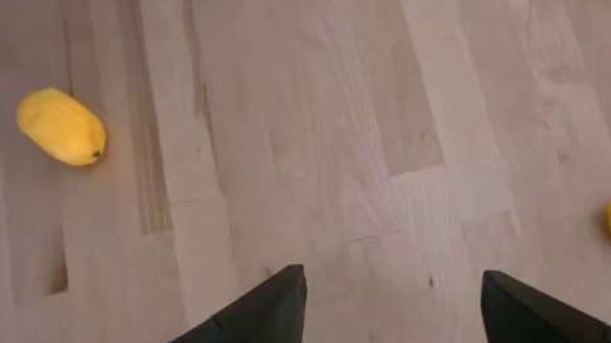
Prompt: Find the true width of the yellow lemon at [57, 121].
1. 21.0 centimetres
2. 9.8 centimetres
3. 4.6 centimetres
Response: 3. 4.6 centimetres

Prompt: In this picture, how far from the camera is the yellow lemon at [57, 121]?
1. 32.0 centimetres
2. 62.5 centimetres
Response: 1. 32.0 centimetres

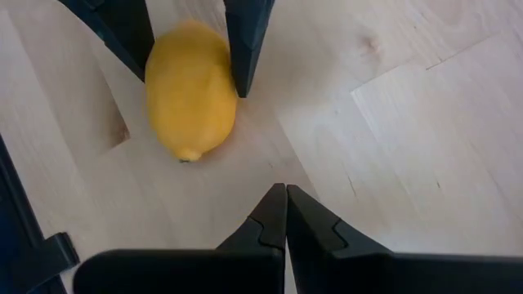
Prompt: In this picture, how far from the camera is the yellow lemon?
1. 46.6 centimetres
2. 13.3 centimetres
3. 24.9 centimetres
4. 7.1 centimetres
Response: 2. 13.3 centimetres

